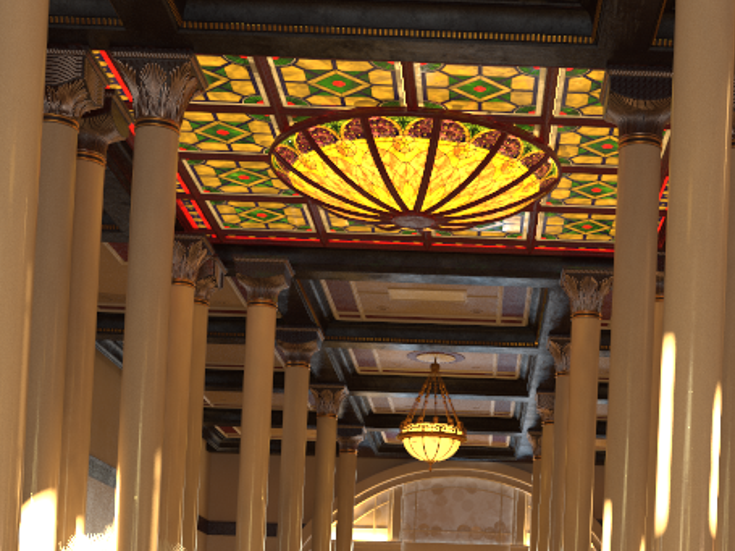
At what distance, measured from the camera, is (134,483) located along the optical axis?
37.4 ft

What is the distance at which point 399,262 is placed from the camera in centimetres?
1798

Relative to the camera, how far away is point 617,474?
11130mm

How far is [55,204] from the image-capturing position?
475 inches

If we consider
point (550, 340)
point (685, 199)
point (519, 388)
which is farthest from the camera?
point (519, 388)

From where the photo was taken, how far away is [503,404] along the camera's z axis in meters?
27.5

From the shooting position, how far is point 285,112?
13951 mm

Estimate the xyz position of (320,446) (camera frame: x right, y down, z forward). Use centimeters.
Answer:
(-81, 292, 2463)

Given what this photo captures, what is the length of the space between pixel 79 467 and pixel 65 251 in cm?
183

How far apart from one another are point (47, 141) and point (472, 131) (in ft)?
12.7

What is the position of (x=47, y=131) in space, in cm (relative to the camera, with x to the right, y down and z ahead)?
(-256, -108, 1222)

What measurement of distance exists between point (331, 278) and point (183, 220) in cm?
211

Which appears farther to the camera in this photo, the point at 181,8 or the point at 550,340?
the point at 550,340

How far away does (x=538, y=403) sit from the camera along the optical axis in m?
24.4

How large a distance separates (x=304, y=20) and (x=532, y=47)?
1777 millimetres

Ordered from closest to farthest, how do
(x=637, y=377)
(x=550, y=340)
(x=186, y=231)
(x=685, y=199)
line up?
(x=685, y=199) → (x=637, y=377) → (x=186, y=231) → (x=550, y=340)

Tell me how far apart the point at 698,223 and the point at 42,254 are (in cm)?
590

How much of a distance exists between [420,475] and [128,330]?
21795mm

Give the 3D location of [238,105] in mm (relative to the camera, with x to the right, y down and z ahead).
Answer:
(-1199, -1494, 13971)

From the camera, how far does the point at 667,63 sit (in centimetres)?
1177

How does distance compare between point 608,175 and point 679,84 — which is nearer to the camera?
point 679,84

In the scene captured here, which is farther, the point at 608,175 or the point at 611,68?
the point at 608,175

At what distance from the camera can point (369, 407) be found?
93.1 ft
